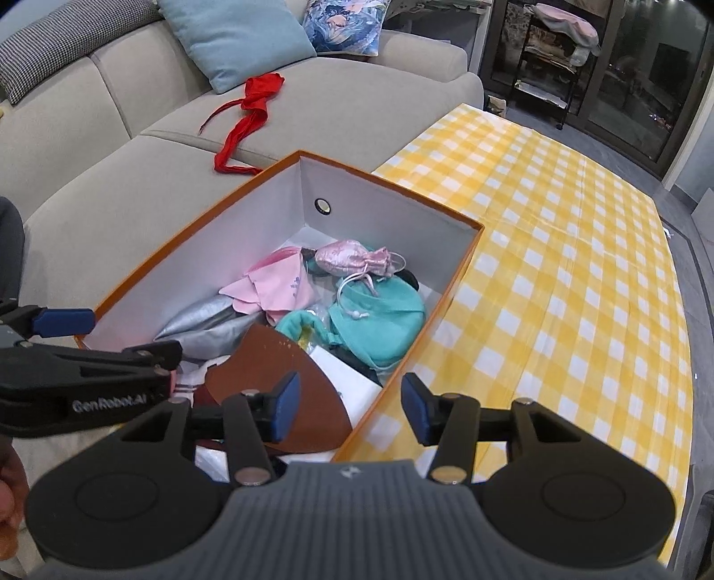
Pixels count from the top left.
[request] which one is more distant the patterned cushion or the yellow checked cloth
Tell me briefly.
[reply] The patterned cushion is the more distant one.
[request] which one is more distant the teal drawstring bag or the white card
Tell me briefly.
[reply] The teal drawstring bag is the more distant one.
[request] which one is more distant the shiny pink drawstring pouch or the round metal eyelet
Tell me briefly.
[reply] The round metal eyelet is the more distant one.
